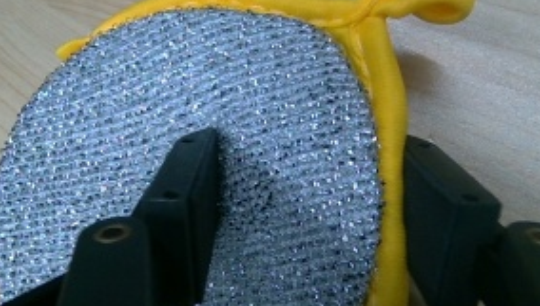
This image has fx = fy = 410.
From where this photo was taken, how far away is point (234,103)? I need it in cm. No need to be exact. About 10 cm.
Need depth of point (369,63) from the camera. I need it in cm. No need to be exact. Approximately 10 cm.
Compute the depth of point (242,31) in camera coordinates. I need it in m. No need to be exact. The camera is 0.10 m from point (242,31).
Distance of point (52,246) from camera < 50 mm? No
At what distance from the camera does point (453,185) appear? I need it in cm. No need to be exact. Estimated at 7 cm.
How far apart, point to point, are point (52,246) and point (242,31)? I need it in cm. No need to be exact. Looks like 7 cm.
